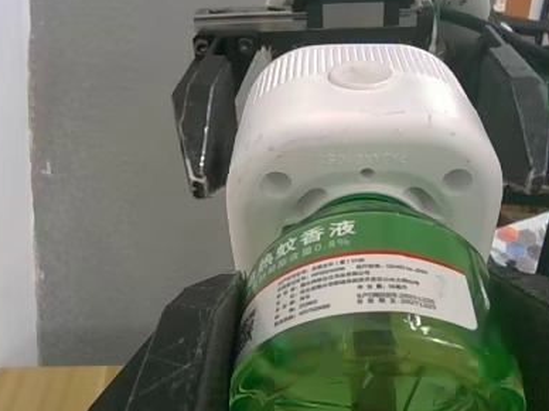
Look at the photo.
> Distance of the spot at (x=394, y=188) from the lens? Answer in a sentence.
The camera sees the spot at (x=394, y=188) at a depth of 9.9 centimetres.
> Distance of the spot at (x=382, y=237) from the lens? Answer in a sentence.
The camera sees the spot at (x=382, y=237) at a depth of 7.9 centimetres.
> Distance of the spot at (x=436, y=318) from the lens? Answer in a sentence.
The camera sees the spot at (x=436, y=318) at a depth of 7.1 centimetres.
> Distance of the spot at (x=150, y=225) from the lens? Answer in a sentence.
The camera sees the spot at (x=150, y=225) at a depth of 63.0 centimetres.
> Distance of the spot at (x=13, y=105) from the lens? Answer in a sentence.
The camera sees the spot at (x=13, y=105) at a depth of 54.0 centimetres.
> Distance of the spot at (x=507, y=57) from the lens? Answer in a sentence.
The camera sees the spot at (x=507, y=57) at a depth of 15.3 centimetres.
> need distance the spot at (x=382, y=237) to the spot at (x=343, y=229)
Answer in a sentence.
The Euclidean distance from the spot at (x=382, y=237) to the spot at (x=343, y=229) measures 0.6 centimetres.
